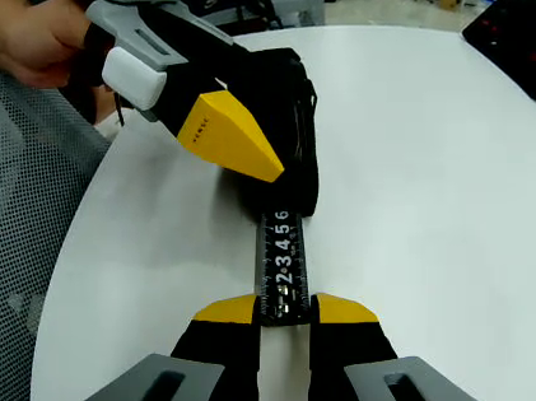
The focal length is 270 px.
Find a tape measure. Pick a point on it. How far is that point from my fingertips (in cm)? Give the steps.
Where the fingertips would meet: at (293, 284), depth ≈ 12.5 cm
Tape measure: at (280, 253), depth ≈ 12.8 cm
Forward = object depth − fingertip depth = 12.8 − 12.5 = 0.3 cm
Right of the fingertips ≈ -0.7 cm
Down from the fingertips ≈ -1.6 cm
Total distance = √(forward² + right² + down²) = √(0.3² + (-0.7)² + (-1.6)²) = 1.8 cm
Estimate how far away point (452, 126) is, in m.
0.22
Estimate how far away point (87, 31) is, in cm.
11.0
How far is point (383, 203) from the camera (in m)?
0.17
